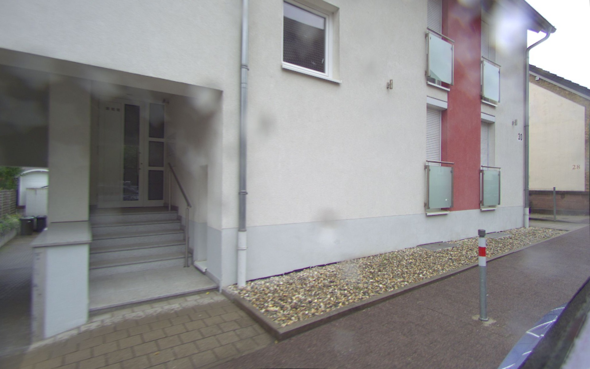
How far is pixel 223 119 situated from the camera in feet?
13.6

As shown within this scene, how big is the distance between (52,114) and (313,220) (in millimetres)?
4317

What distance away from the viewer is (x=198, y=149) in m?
5.09

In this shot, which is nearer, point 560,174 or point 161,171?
point 161,171

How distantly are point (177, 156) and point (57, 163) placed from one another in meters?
2.04

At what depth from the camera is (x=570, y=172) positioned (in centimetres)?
1556

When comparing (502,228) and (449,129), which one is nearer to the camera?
(449,129)

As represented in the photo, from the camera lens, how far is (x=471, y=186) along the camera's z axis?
7945mm

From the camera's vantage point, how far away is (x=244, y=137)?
4167mm

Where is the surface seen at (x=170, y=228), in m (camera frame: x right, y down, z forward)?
(-2.27, 0.86, 5.74)

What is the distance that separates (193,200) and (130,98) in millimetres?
3247

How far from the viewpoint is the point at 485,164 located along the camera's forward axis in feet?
26.7

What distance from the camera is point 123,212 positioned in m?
5.73

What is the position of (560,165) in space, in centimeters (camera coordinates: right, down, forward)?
(1402, -78, 1589)

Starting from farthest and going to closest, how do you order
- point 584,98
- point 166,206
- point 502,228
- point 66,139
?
point 584,98
point 502,228
point 166,206
point 66,139

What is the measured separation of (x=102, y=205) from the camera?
653 centimetres

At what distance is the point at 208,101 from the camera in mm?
4702

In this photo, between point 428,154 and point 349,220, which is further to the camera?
point 428,154

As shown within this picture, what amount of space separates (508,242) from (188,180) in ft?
24.7

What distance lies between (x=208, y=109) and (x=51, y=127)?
2392 mm

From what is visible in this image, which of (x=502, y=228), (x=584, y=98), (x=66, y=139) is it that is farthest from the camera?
(x=584, y=98)

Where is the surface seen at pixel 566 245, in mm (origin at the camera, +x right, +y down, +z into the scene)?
(6238, 1408, 6910)

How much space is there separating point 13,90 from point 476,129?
1064 cm
